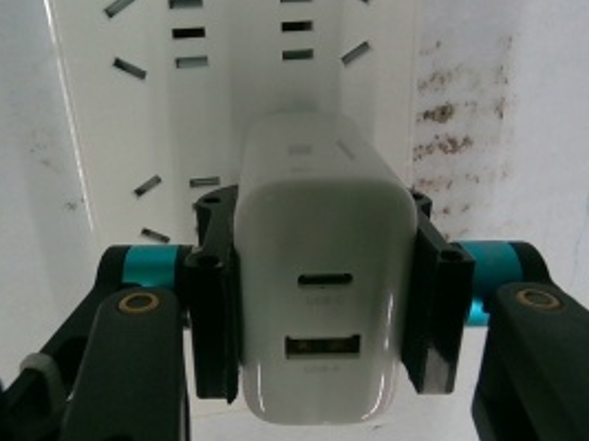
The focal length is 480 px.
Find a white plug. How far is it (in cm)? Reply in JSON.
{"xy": [325, 219], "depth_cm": 8.0}
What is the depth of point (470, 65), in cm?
15.0
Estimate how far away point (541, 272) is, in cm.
8.7
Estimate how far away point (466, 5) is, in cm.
14.3
